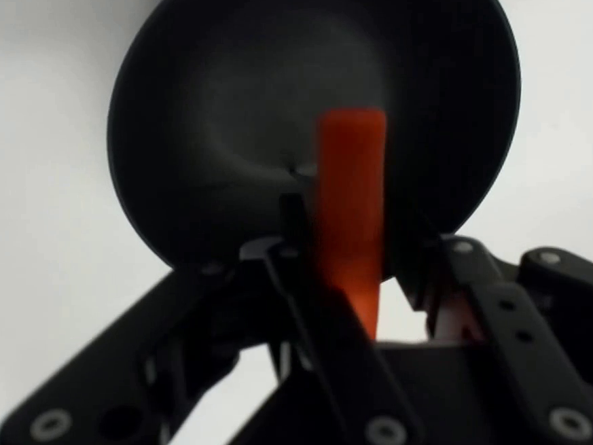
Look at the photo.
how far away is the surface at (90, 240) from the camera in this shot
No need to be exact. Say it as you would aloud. twenty-seven centimetres
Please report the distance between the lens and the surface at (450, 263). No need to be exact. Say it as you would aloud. twelve centimetres
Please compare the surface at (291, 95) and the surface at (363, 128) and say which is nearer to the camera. the surface at (363, 128)
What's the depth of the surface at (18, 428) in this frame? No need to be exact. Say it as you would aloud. seven centimetres
